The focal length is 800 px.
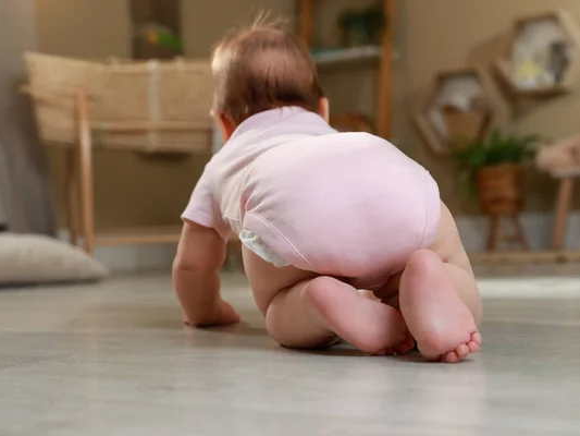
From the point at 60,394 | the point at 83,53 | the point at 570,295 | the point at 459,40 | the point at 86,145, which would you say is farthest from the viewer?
the point at 459,40

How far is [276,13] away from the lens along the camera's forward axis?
333 cm

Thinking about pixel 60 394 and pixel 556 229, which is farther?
pixel 556 229

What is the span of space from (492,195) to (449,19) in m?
0.81

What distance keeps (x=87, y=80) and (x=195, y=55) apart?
90cm

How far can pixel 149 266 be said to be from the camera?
290 cm

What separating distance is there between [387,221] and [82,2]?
85.1 inches

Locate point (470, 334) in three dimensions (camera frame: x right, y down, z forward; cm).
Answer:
(15, 10, 66)

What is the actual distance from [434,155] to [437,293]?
260cm

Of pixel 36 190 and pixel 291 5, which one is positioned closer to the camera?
pixel 36 190

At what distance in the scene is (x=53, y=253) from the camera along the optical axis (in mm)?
1874

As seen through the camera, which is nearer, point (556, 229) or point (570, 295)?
point (570, 295)

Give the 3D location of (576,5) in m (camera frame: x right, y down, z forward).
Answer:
(1.05, -0.77, 2.93)

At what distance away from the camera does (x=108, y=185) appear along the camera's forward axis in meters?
2.76

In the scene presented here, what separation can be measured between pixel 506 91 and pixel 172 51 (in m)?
1.27

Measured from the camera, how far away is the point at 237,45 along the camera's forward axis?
0.89 m

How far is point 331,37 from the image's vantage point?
3409 mm

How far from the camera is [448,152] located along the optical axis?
3125 mm

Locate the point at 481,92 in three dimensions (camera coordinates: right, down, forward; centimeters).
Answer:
(74, -48, 308)

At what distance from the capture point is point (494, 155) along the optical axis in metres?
2.85

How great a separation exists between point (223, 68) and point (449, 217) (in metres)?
0.30

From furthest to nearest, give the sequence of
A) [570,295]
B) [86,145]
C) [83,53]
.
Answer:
[83,53] > [86,145] > [570,295]

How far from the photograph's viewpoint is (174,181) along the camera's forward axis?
3067 millimetres
